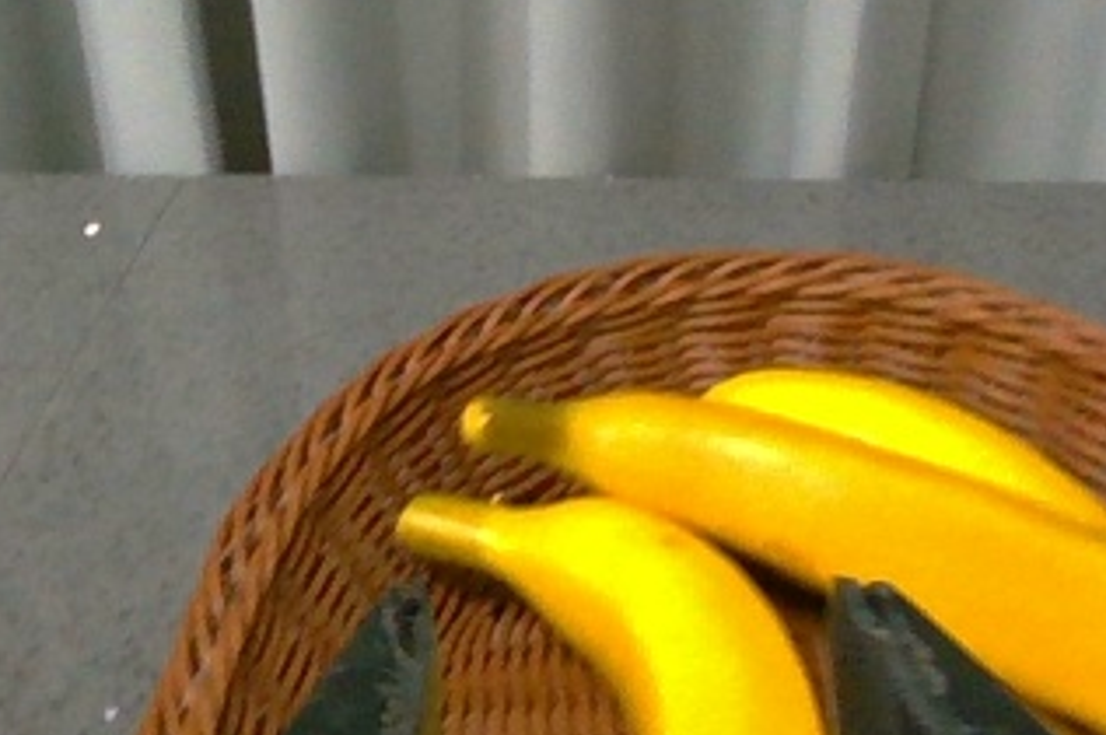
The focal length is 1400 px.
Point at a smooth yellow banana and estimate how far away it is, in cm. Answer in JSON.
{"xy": [876, 411], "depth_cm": 35.5}
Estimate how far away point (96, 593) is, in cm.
38.0
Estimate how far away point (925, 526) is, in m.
0.293
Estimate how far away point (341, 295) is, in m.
0.516
